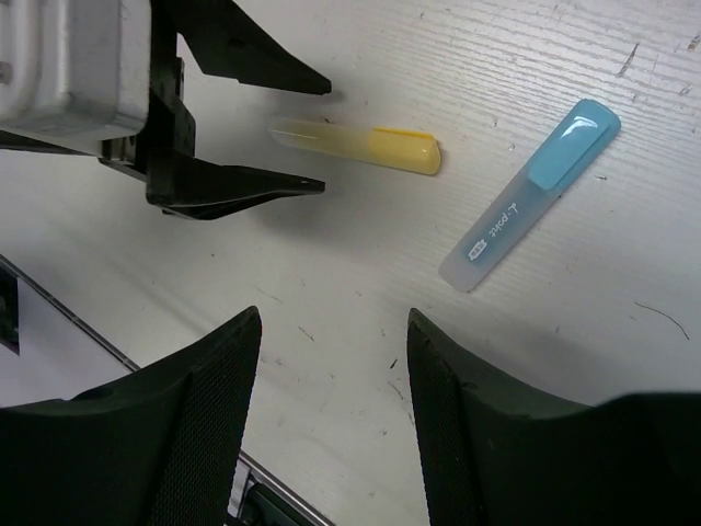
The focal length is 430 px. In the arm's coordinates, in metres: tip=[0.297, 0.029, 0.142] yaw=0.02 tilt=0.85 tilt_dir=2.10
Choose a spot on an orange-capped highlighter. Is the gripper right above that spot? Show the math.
Orange-capped highlighter: at (408, 150)
Where the gripper would land: (441, 266)
Error right in the picture ≈ -0.020 m
Error up in the picture ≈ 0.067 m
Picture right, in the arm's axes = (cos(yaw), sin(yaw)) = (cos(0.02), sin(0.02)) = (1.000, 0.020)
Picture up, in the arm's axes = (-sin(yaw), cos(yaw)) = (-0.020, 1.000)
Move = error right · picture right + error up · picture up = -0.020 · (1.000, 0.020) + 0.067 · (-0.020, 1.000) = (-0.021, 0.067) m
New position = tip + move = (0.297, 0.029) + (-0.021, 0.067) = (0.276, 0.096) m
Length of the move = √((-0.021)² + 0.067²) = 0.070 m
Lined up (within 0.02 m)? 0.070 ≥ 0.02, so no
